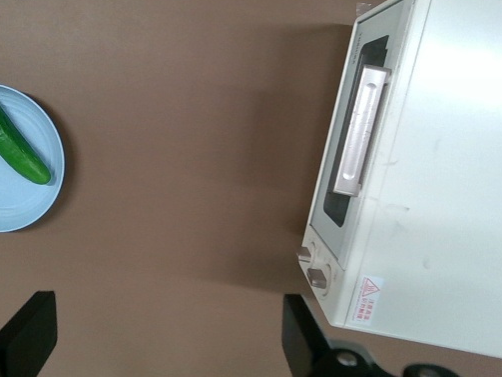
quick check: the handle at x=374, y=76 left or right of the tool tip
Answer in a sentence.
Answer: Relative to my fingers, the handle is on my right.
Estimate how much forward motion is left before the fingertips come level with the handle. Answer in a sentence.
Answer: The handle lies ahead of the gripper tips, along the gripper axis, by 24.4 centimeters.
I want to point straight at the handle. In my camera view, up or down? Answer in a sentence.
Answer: In my own camera frame, to point at the handle I have to go up.
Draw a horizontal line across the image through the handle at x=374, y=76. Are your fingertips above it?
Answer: No.
